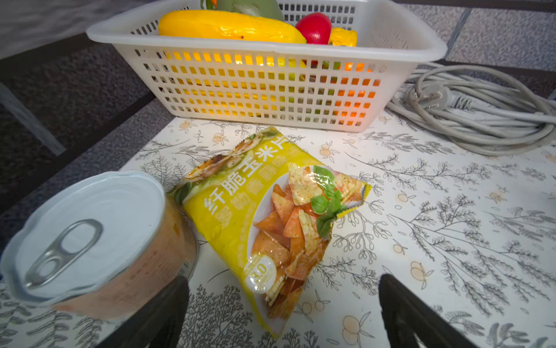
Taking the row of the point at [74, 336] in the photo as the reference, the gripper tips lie above it.
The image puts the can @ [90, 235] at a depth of 10.4 cm.
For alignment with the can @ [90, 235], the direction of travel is left.
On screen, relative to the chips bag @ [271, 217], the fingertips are lower.
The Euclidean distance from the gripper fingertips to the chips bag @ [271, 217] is 4.6 cm.
